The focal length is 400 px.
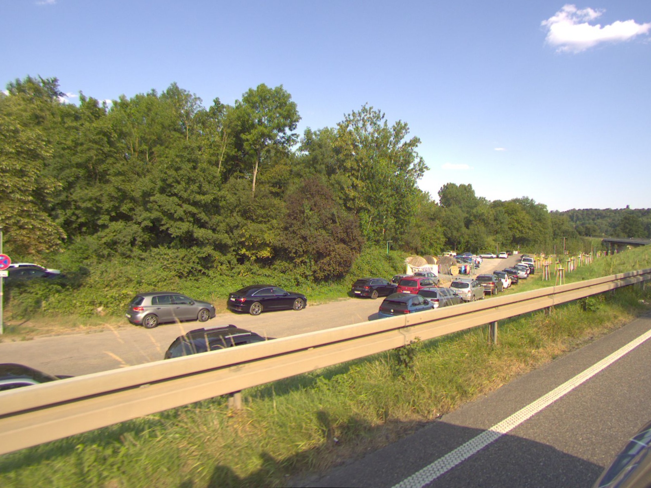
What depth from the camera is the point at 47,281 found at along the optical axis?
803 inches

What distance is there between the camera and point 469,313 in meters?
23.7

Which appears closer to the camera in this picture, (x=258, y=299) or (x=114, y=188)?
(x=258, y=299)

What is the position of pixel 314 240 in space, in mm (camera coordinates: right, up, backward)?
(-799, 263, -30255)

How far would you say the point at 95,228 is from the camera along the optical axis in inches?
1253

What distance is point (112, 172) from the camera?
3052 centimetres

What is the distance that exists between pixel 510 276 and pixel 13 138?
125 feet

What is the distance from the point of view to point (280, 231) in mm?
31152

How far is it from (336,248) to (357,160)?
2001cm

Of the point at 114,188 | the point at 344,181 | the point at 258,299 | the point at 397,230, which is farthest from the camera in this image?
the point at 397,230

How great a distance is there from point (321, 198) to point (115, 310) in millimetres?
17908

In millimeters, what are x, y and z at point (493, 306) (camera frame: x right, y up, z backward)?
(10796, -3868, -26262)

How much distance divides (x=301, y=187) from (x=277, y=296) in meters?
13.1

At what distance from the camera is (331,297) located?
2865cm

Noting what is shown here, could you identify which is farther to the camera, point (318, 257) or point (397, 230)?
point (397, 230)

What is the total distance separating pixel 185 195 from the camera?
27173 millimetres

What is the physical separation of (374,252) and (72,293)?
28.7 m

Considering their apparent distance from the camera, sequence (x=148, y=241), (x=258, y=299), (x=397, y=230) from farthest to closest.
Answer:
(x=397, y=230) > (x=148, y=241) > (x=258, y=299)

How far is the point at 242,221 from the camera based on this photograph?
3252 cm

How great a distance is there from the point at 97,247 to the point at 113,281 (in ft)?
29.7

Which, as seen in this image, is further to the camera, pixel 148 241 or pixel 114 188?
pixel 148 241

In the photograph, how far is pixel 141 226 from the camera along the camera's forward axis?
32.7 m

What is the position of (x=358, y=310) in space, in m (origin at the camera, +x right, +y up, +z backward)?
(1.95, -3.79, -24.11)
